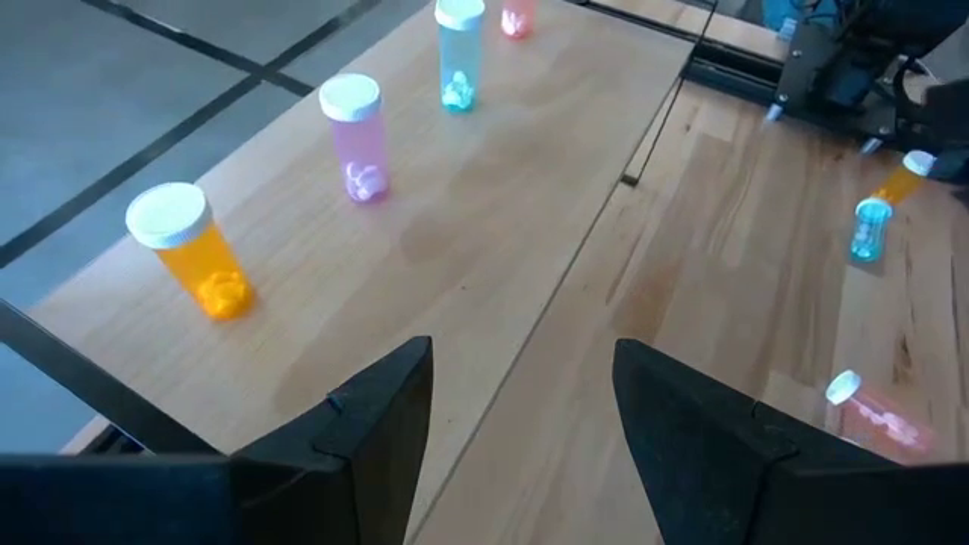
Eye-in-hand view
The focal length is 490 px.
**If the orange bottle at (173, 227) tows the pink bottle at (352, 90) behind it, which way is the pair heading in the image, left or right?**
left

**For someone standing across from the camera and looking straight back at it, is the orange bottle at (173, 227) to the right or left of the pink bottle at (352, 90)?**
right

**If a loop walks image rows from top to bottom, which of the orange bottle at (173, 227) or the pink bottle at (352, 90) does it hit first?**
the pink bottle

